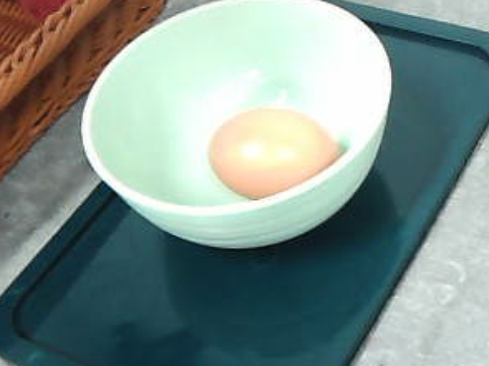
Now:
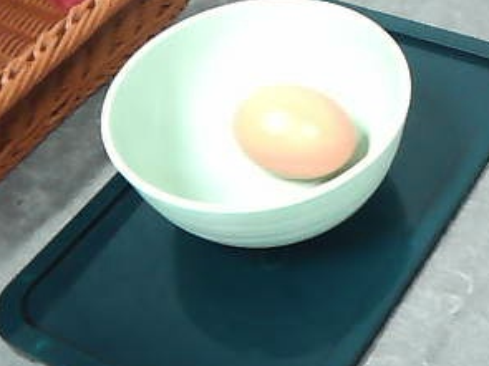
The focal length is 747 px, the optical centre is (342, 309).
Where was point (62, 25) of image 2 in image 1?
[38, 34]
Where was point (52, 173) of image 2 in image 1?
[38, 183]
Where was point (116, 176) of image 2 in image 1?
[101, 184]
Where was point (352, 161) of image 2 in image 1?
[336, 155]
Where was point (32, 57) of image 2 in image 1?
[10, 68]
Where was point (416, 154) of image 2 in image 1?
[402, 145]
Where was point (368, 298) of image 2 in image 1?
[360, 293]
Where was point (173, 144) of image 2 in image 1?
[156, 149]
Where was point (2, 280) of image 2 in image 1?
out of view
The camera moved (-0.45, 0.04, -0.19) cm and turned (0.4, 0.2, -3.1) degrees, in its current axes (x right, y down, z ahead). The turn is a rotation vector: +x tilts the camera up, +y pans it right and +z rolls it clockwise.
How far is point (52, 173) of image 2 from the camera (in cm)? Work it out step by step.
Same point in image 1: (38, 183)
Lens distortion: small
With the camera's turn undone = (38, 183) rotated by (-0.4, -0.2, 3.1) degrees = (42, 172)
Shift in x = 42 - 52 = -10 px
Pixels from centre = 42 - 342 = -300 px
Depth = (focal length · move right - pixels from centre · move ahead) / shift = (747 · (-0.45) - (-300) · (-0.19)) / (-10) = (-336.15 - 57) / (-10) = -393.15 / (-10) = 39.3 cm
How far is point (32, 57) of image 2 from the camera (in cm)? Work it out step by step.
Same point in image 1: (10, 68)
Lens distortion: small
With the camera's turn undone = (10, 68) rotated by (-0.4, -0.2, 3.1) degrees = (21, 56)
Shift in x = 21 - 32 = -11 px
Pixels from centre = 21 - 342 = -321 px
Depth = (focal length · move right - pixels from centre · move ahead) / shift = (747 · (-0.45) - (-321) · (-0.19)) / (-11) = (-336.15 - 60.99) / (-11) = -397.14 / (-11) = 36.1 cm
